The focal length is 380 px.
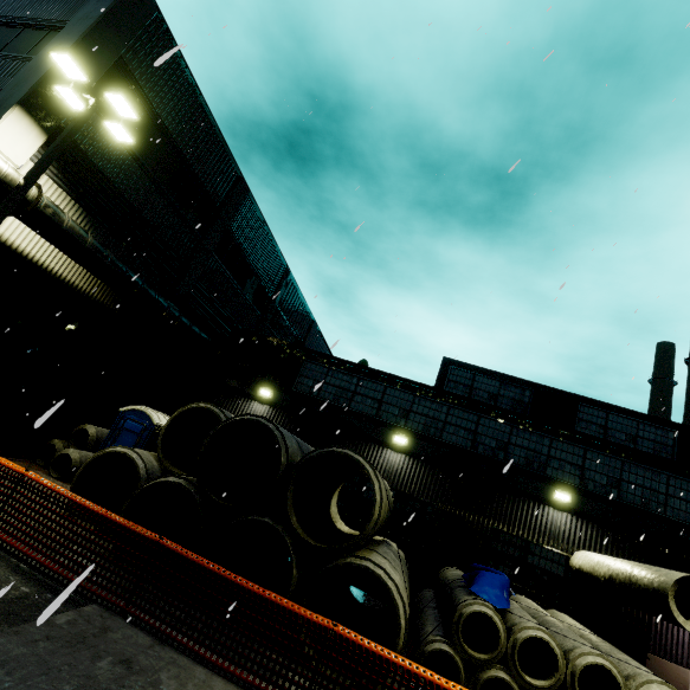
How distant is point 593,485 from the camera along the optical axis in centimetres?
1312

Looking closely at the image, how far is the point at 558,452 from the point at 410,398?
5802 millimetres

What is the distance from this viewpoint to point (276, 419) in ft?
52.2

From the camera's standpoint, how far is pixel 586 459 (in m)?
13.5

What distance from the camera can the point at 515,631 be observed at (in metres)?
7.36

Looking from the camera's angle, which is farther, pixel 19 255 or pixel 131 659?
pixel 19 255

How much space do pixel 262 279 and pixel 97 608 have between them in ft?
67.5

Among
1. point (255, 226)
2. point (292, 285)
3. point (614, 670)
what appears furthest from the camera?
point (292, 285)

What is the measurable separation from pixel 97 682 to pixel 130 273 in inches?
485

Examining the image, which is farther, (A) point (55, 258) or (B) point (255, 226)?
(B) point (255, 226)

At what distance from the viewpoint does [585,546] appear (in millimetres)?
12331

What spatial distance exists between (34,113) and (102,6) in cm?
422

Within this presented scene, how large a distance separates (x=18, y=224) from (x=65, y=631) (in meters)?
11.4

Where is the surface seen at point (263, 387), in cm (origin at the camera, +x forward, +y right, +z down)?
(1659, -350, 189)

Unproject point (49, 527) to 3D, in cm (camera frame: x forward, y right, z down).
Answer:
(646, -492, 306)

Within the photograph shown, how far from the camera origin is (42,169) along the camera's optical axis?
981cm

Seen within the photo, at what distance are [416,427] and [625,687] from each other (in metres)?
9.07

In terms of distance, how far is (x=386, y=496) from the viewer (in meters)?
8.59

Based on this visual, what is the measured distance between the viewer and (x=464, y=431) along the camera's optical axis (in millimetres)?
14605

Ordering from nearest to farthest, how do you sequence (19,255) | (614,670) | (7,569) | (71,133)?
(7,569), (614,670), (71,133), (19,255)

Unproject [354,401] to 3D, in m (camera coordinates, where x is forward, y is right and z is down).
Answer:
(15.82, 0.45, 2.41)

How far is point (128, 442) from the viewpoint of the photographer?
12.5 metres
